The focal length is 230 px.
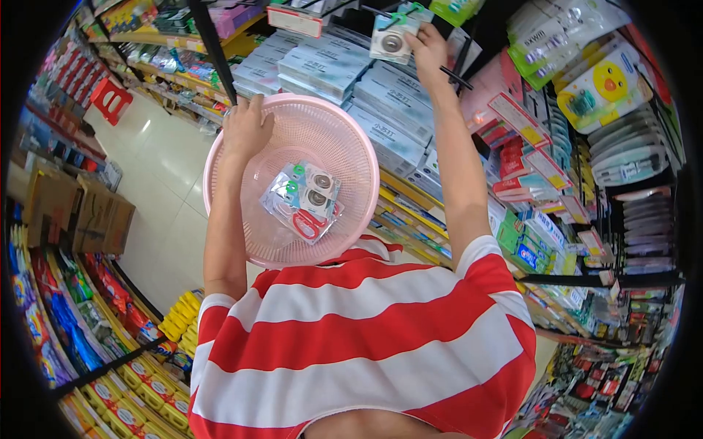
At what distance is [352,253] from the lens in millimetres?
410

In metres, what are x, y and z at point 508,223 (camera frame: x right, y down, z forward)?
(0.488, 0.006, 0.570)

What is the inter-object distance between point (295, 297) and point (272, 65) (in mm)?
579

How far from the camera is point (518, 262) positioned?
0.586 m

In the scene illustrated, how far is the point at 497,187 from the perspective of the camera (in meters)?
0.456

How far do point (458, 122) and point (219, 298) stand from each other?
419 millimetres

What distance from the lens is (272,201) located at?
440 millimetres

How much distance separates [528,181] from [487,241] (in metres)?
0.262

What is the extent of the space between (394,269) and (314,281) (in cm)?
11.1

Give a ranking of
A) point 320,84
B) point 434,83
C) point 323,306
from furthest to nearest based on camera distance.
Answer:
point 320,84 > point 434,83 > point 323,306

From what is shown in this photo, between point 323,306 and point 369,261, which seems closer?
point 323,306

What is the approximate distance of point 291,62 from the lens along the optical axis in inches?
15.82

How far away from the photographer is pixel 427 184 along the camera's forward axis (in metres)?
0.558

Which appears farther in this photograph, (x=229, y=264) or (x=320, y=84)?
(x=320, y=84)

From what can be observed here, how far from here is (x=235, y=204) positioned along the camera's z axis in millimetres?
304

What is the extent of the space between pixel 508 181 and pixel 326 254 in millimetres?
430

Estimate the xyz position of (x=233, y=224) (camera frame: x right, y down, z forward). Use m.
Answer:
(-0.173, 0.004, 0.302)

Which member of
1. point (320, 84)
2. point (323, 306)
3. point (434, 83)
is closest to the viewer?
point (323, 306)

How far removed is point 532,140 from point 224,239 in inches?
17.74

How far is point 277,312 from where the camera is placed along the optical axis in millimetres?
229

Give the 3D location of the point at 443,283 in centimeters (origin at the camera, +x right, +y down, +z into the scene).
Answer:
(11.8, 7.8, 25.9)

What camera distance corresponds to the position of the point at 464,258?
0.262m
